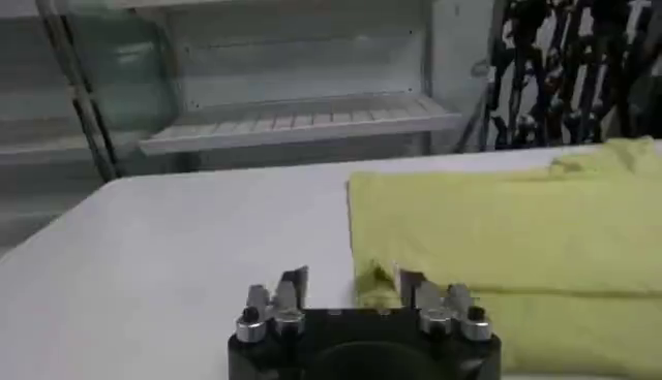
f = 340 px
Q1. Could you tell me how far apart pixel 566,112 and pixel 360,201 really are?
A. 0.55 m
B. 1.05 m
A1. B.

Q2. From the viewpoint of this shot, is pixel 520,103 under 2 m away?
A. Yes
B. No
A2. A.

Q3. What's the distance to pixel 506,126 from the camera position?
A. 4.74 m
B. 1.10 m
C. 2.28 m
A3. B.

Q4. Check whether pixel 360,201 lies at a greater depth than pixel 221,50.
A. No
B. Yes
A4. A.

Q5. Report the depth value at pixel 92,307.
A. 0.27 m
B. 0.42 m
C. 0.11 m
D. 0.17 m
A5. A.

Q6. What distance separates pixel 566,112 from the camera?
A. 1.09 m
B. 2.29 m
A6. A.

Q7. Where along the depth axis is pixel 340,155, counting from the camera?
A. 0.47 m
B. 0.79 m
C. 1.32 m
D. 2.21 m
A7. C.

